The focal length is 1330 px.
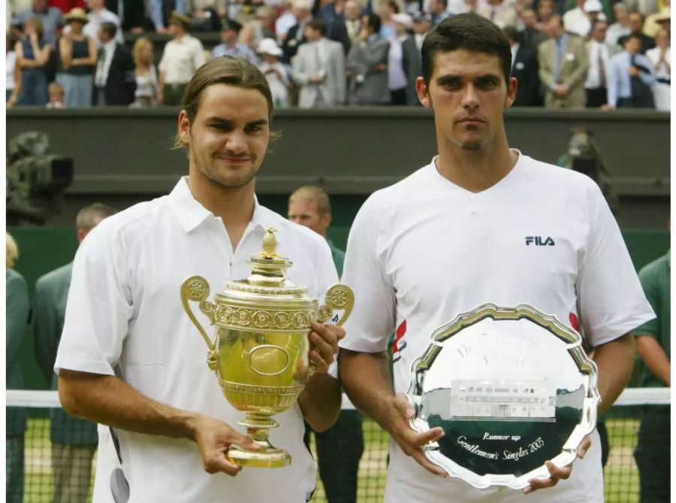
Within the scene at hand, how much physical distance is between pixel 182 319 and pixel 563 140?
11799 millimetres

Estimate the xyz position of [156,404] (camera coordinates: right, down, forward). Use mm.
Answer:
(-464, 392, 3404)

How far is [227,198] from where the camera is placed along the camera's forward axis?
3619 mm

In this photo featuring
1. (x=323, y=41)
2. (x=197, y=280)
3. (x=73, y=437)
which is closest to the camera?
(x=197, y=280)

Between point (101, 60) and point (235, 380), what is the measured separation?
1201 centimetres

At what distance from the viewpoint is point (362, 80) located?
14.9m

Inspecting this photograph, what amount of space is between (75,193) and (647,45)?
6.63m

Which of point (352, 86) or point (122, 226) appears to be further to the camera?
point (352, 86)

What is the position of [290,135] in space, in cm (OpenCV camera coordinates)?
(-54, -131, 1501)

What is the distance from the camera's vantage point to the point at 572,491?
348cm

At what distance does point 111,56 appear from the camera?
48.6 feet

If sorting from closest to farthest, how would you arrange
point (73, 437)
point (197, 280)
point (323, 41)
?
point (197, 280), point (73, 437), point (323, 41)

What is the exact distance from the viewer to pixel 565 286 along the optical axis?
3557 millimetres

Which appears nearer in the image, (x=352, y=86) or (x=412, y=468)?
(x=412, y=468)

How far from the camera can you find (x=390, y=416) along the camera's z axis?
11.4 feet

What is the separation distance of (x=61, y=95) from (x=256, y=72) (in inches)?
473

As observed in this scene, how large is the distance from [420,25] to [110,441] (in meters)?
11.6

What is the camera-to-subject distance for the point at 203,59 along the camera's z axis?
14797 mm

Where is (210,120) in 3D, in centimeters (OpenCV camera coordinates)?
(-33, -34, 348)

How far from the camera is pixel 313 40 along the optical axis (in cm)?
1473

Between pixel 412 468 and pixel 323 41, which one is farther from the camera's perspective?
pixel 323 41

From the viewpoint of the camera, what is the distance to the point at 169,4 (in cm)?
1659

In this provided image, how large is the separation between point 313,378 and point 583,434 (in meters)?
0.75
